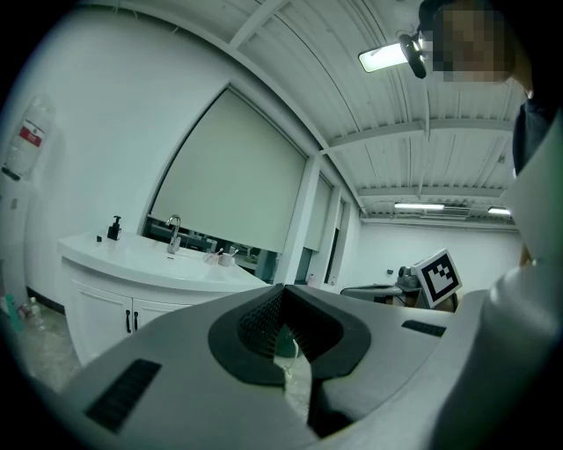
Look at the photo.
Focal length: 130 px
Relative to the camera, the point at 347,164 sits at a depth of 2507 millimeters.
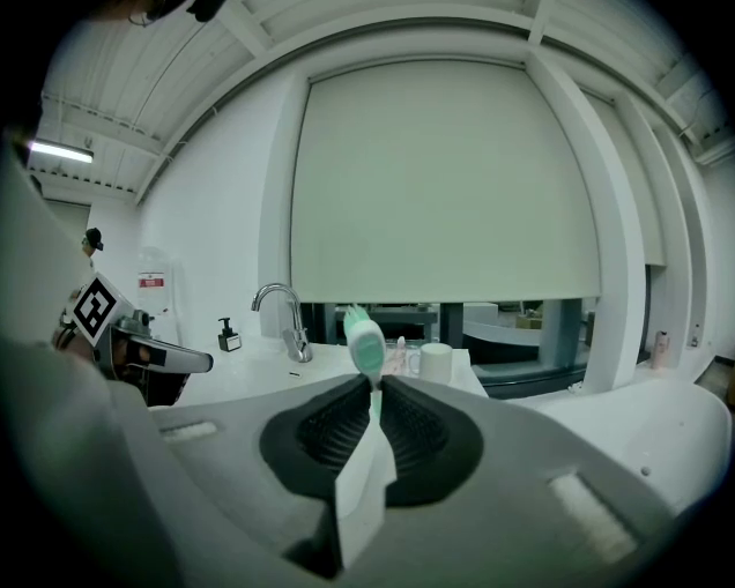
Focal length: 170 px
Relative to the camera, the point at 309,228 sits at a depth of 805 millimeters.
